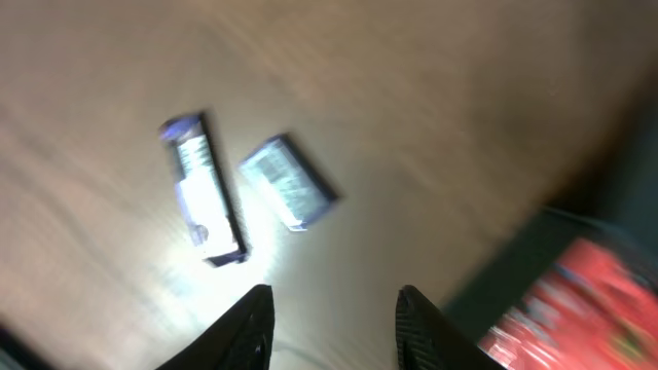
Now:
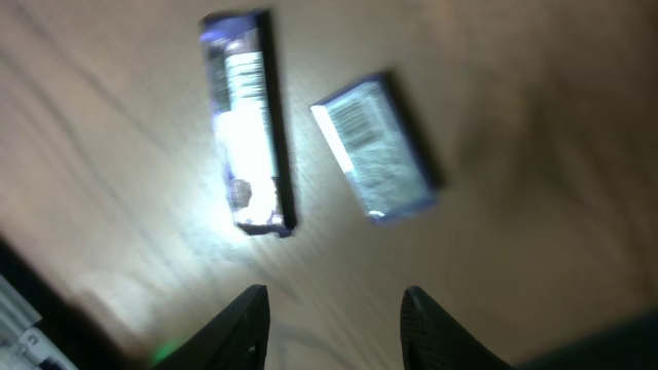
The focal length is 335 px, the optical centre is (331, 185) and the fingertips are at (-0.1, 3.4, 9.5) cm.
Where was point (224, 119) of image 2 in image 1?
[183, 184]
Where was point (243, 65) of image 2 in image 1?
[193, 146]
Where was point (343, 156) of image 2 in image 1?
[266, 191]
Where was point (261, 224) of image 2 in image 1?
[224, 254]
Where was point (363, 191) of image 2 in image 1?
[284, 211]
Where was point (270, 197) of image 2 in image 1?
[227, 231]
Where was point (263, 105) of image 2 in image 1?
[211, 168]
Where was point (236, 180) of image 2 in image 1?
[198, 226]
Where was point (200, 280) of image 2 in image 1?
[183, 318]
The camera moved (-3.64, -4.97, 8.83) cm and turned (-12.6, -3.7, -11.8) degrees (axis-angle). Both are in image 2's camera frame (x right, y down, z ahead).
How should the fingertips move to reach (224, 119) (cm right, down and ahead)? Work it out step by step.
In image 1: (183, 184)
Lens distortion: small
Corrected for the turn = (183, 184) rotated by (12.6, 3.7, 11.8) degrees = (214, 82)
Shift in y = 82 - 119 = -37 px
Pixels from centre = 82 - 185 = -103 px
Depth = (focal length · move down - pixels from centre · move ahead) / shift = (335 · (-4.97) - (-103) · 8.83) / (-37) = (-1664.95 - (-909.49)) / (-37) = -755.46 / (-37) = 20.4 cm
Right of the camera = (x - centre x) · depth / focal length = (224 - 331) · 20.4 / 335 = -6.5 cm
Down from the camera = (y - centre y) · depth / focal length = (119 - 185) · 20.4 / 335 = -4.0 cm
Offset = (right, down, depth) - fingertips = (-6.5, -4.0, 20.4) - (-0.1, 3.4, 9.5) = (-6.4, -7.4, 10.9) cm
Is that point where the fingertips would close? no
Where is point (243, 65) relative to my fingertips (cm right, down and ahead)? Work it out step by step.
In image 1: (193, 146)
Lens distortion: small
Corrected for the turn = (193, 146) rotated by (12.6, 3.7, 11.8) degrees = (229, 44)
Shift in y = 44 - 65 = -21 px
Pixels from centre = 44 - 185 = -141 px
Depth = (focal length · move down - pixels from centre · move ahead) / shift = (335 · (-4.97) - (-141) · 8.83) / (-21) = (-1664.95 - (-1245.03)) / (-21) = -419.92 / (-21) = 20.0 cm
Right of the camera = (x - centre x) · depth / focal length = (243 - 331) · 20.0 / 335 = -5.3 cm
Down from the camera = (y - centre y) · depth / focal length = (65 - 185) · 20.0 / 335 = -7.2 cm
Offset = (right, down, depth) - fingertips = (-5.3, -7.2, 20.0) - (-0.1, 3.4, 9.5) = (-5.2, -10.6, 10.5) cm
Is that point where the fingertips would close? no
